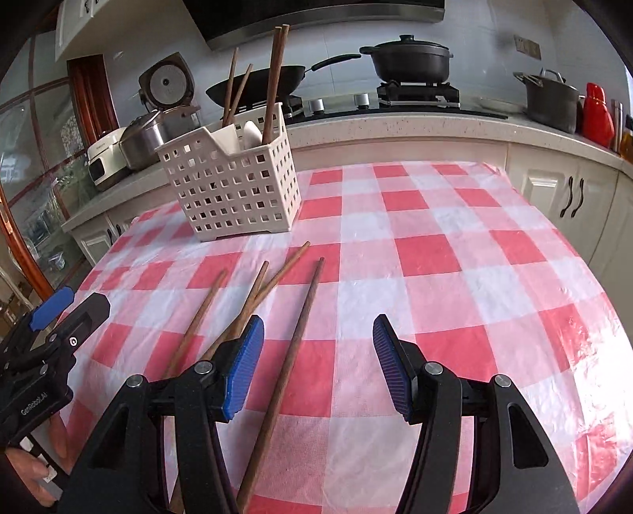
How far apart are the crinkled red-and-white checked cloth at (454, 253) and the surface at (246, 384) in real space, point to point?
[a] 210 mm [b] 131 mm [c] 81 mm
a
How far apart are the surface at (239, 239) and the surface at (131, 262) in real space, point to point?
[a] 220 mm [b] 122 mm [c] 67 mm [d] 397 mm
a
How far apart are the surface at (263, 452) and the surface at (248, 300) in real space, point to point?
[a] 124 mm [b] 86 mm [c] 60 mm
a
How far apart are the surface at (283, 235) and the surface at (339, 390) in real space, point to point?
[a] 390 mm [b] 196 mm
b
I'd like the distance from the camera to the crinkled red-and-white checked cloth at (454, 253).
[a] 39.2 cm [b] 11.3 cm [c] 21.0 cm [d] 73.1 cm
c
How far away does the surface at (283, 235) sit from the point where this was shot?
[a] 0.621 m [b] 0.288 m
b
